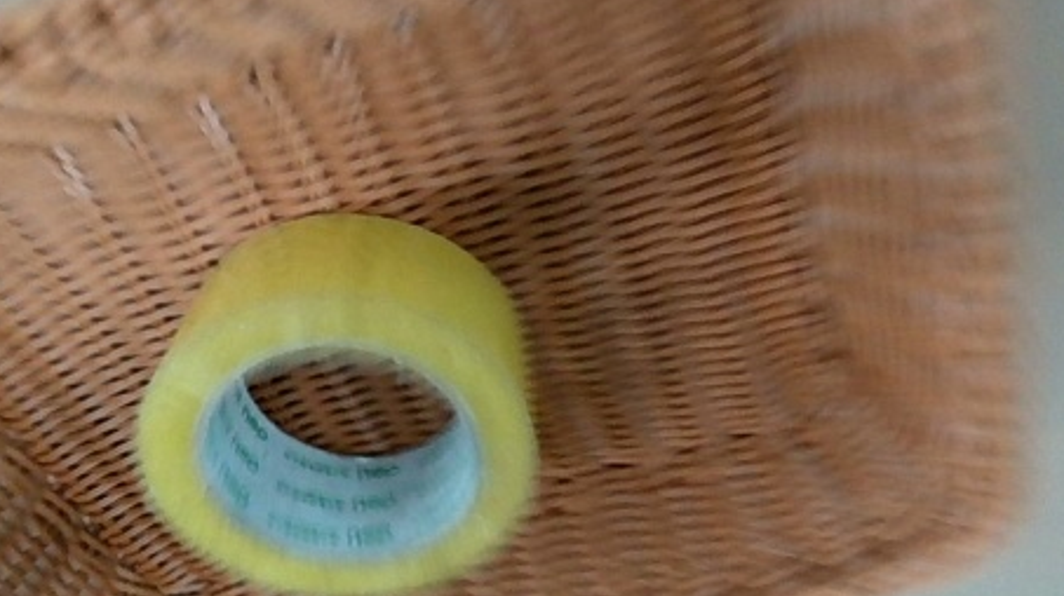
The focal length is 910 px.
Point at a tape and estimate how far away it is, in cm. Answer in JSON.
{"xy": [304, 519], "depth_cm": 29.0}
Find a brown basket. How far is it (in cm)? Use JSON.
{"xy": [658, 41], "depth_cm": 25.7}
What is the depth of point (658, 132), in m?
0.271
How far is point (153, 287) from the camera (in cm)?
28.8
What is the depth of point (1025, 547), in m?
0.373
